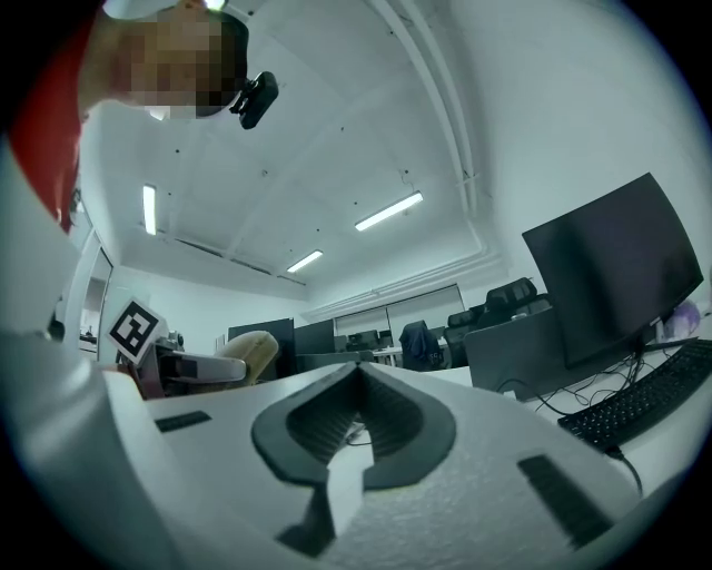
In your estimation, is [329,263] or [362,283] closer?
[362,283]

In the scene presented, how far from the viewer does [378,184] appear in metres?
2.589

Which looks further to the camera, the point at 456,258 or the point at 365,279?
the point at 365,279

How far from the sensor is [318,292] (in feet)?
17.137

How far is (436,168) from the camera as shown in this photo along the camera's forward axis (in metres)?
2.275

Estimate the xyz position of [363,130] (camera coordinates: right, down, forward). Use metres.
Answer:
(0.073, -1.951, 1.741)

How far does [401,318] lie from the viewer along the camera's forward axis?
373.3 cm

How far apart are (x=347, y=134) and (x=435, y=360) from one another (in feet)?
9.502

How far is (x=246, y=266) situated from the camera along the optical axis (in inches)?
163.34

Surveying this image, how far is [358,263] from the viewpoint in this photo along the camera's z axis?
14.613 feet

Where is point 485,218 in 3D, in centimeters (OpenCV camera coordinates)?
(246.5, -121.1, 266.7)

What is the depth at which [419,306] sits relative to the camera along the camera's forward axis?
11.571 ft

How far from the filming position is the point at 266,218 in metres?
2.957

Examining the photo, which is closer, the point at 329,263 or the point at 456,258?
the point at 456,258

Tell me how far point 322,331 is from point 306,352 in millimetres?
228

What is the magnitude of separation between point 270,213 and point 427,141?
9.521ft

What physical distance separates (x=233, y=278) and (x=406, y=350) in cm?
431.9

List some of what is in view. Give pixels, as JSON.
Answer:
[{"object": "glasses case", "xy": [248, 354]}]
